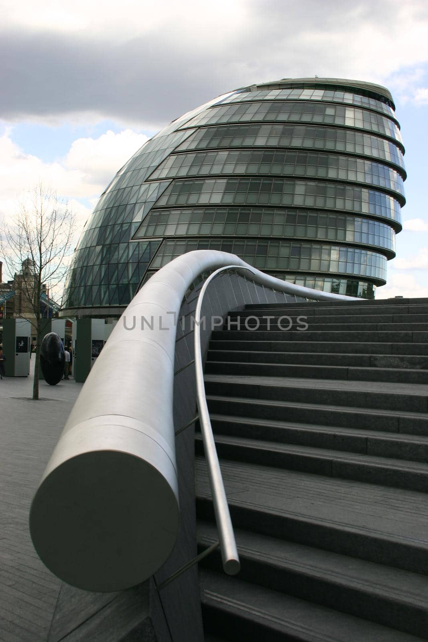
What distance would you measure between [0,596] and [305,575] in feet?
6.15

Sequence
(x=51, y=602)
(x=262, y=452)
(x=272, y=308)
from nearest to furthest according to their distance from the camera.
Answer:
(x=51, y=602)
(x=262, y=452)
(x=272, y=308)

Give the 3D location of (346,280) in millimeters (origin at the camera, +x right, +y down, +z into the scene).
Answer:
(9657, -2941, 43469)

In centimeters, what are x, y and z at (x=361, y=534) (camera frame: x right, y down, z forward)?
(80, 116, 323)

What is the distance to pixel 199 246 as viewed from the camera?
136 feet

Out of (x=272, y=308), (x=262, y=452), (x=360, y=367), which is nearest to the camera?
(x=262, y=452)

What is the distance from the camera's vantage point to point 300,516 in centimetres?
354

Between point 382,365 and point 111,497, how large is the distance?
4688mm

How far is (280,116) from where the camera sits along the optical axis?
4456 cm

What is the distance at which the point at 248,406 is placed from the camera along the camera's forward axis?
5.50m

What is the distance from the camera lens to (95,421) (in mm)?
2350

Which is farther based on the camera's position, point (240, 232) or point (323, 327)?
point (240, 232)

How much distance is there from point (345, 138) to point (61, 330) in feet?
92.0

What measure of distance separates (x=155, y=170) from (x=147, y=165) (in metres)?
1.75

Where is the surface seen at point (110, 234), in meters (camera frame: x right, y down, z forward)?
(-8.45, -7.02, 48.62)

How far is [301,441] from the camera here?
4781 mm

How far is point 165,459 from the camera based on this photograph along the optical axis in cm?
232

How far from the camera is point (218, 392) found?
6.12 m

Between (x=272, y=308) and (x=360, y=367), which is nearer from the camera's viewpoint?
(x=360, y=367)

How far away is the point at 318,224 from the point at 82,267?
21374 millimetres

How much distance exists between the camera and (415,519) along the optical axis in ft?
11.2

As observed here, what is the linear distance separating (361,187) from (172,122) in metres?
19.2

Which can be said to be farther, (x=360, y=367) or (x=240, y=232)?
(x=240, y=232)
